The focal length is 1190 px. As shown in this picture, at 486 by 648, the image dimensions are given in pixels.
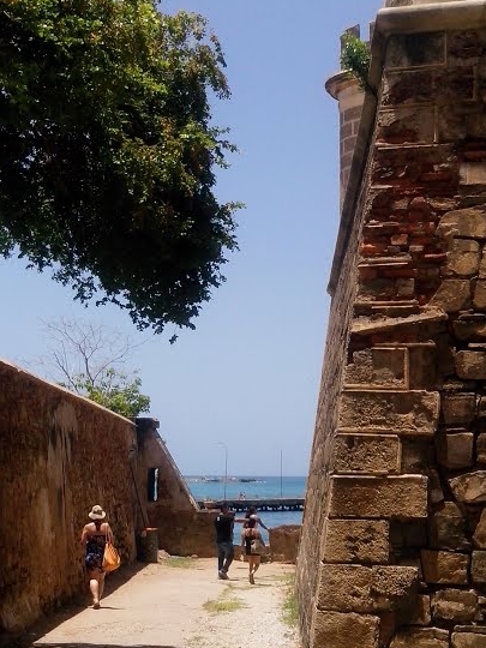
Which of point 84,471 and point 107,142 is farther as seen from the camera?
point 84,471

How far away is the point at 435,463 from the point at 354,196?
3.76 metres

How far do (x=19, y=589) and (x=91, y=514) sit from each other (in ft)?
6.96

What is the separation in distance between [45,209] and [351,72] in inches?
299

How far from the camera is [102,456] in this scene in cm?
1938

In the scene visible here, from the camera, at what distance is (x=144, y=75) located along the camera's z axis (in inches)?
354

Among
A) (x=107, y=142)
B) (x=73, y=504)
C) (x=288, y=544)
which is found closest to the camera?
(x=107, y=142)

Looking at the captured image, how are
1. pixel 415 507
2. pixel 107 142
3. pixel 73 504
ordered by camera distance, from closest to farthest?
pixel 415 507, pixel 107 142, pixel 73 504

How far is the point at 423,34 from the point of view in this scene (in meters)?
7.95

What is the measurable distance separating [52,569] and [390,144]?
8364 mm

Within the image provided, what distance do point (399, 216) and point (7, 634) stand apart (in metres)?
6.30

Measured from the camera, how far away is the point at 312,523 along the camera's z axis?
12421 millimetres

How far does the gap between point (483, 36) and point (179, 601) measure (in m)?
10.6

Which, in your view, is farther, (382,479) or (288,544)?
(288,544)

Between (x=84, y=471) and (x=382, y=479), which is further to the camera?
(x=84, y=471)

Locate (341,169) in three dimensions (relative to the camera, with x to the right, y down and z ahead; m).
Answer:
(1.38, -2.17, 16.71)

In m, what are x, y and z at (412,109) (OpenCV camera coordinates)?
(1.13, -1.43, 7.95)

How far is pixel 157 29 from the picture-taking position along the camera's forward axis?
9488 millimetres

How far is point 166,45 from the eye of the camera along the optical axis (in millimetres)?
10485

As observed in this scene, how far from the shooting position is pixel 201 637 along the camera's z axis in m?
12.5

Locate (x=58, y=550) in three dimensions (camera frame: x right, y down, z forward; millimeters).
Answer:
(-2299, 2808, 14882)

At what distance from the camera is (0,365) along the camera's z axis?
11.7m

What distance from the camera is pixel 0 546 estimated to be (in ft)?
38.4
